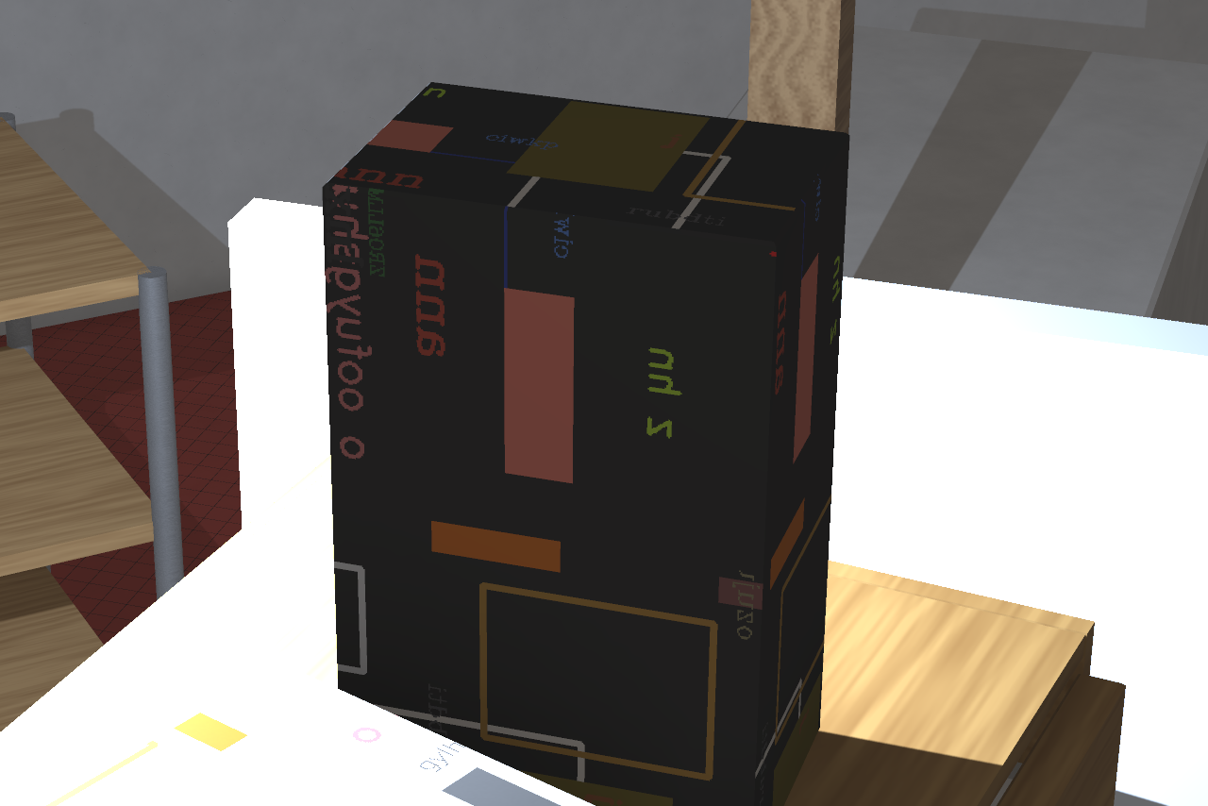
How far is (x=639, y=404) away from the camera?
61.2 cm

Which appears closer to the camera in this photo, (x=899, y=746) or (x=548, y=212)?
(x=548, y=212)

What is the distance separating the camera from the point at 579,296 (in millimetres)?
606

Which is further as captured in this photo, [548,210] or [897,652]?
[897,652]

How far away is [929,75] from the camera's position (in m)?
2.641

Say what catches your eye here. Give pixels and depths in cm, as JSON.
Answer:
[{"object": "box", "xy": [588, 437], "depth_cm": 61.9}]

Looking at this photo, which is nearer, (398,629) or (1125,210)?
(398,629)

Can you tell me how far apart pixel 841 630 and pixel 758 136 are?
0.157m

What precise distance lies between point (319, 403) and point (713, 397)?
1.140 ft

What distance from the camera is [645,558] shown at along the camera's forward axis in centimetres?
62.7

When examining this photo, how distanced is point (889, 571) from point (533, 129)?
30.0cm

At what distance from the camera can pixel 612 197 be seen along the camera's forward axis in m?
0.607

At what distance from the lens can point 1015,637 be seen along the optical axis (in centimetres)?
74.5

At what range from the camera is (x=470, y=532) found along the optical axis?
0.637 m

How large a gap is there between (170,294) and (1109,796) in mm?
2963

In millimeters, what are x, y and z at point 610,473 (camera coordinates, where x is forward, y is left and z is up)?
(621, -1, -14)

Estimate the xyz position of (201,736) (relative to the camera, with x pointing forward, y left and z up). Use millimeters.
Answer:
(628, 82, -68)

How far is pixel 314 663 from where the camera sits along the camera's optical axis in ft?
2.395
